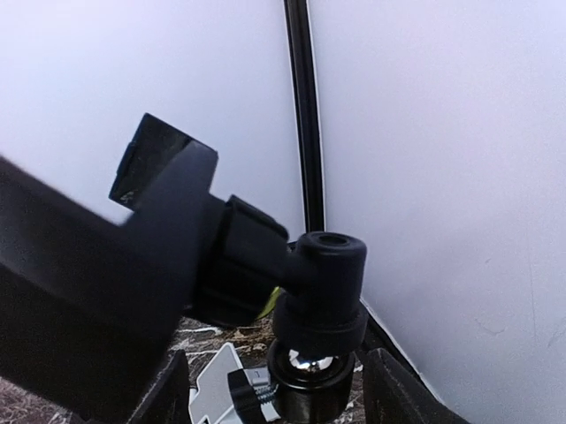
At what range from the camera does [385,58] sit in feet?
0.94

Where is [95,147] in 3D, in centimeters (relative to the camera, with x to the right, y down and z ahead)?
(-29.9, -10.9, 44.0)

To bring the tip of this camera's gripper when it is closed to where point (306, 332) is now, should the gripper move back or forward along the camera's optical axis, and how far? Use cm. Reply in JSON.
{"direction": "back", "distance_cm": 2.4}

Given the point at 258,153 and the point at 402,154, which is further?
the point at 258,153

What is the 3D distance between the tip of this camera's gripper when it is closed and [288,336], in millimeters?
30

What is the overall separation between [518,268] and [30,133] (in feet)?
2.19

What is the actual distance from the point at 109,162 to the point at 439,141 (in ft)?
1.57

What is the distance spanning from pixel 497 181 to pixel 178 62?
0.46 meters

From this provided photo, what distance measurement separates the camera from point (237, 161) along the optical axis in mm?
517

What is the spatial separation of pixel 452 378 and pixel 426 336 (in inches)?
2.39

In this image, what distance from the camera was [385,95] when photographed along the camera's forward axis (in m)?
0.31

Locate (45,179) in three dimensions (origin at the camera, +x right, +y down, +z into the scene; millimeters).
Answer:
(-405, -58, 429)

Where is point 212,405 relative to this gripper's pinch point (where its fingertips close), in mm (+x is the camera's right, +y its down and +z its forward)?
(-59, 130, 149)

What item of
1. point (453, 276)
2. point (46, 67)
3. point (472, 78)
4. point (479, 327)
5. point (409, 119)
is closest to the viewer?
point (472, 78)

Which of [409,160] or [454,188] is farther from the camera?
[409,160]

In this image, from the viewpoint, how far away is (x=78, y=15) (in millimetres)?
348

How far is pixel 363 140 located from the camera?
37.7 centimetres

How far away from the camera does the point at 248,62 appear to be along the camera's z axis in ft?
1.50

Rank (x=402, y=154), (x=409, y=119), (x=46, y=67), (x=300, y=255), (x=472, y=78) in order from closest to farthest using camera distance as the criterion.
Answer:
(x=300, y=255), (x=472, y=78), (x=409, y=119), (x=402, y=154), (x=46, y=67)

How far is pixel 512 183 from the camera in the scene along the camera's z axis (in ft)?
0.56

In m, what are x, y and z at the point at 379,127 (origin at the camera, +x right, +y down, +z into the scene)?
(0.124, -0.100, 0.333)

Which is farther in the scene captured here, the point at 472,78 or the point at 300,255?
the point at 472,78

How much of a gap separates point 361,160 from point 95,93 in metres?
0.43

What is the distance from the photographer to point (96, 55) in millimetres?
385

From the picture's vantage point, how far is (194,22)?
0.41 m

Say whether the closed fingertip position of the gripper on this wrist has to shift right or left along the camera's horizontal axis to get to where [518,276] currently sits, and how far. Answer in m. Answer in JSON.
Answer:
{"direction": "right", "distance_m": 0.184}

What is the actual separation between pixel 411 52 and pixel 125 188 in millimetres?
280
